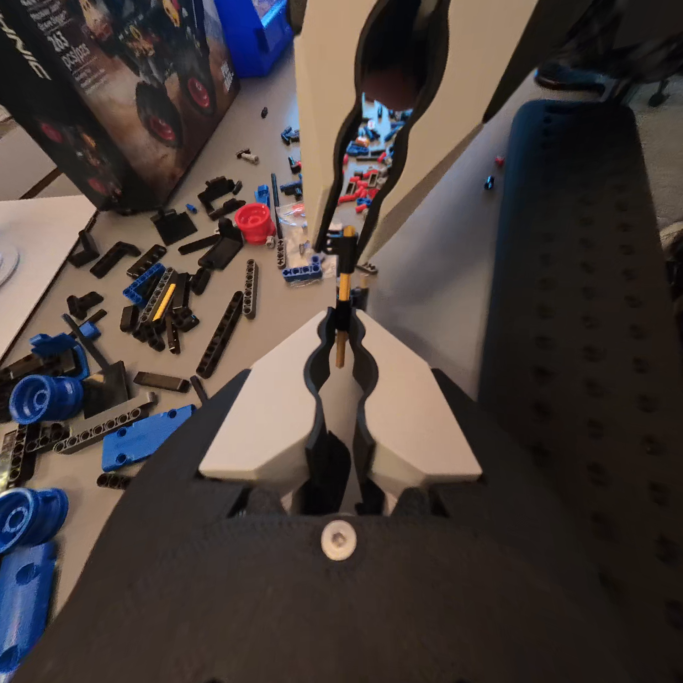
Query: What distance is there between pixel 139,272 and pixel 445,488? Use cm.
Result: Roughly 28.9 cm.
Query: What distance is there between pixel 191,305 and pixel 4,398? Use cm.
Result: Roughly 13.3 cm.
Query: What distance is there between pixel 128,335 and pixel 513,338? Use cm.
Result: Roughly 27.4 cm.
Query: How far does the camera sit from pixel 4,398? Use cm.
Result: Roughly 19.5 cm.
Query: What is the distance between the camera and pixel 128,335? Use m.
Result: Roughly 0.224 m.
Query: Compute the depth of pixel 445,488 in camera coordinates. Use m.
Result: Roughly 0.061 m.
